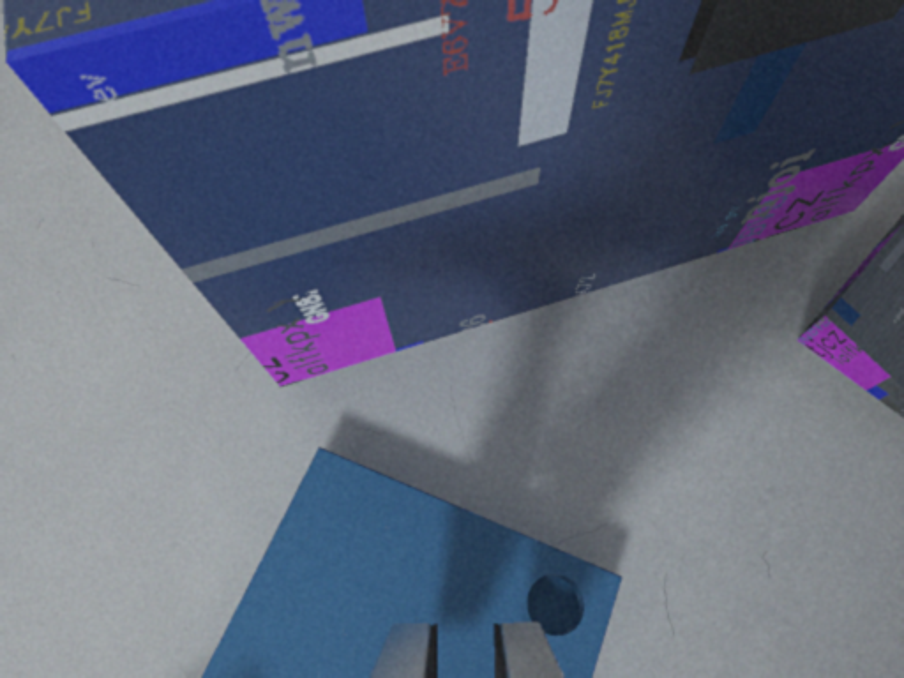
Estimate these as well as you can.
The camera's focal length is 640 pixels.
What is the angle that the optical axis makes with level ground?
67 deg
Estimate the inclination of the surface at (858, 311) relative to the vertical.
78 deg
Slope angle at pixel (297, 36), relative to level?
90 deg
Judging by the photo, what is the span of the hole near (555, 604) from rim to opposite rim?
14mm
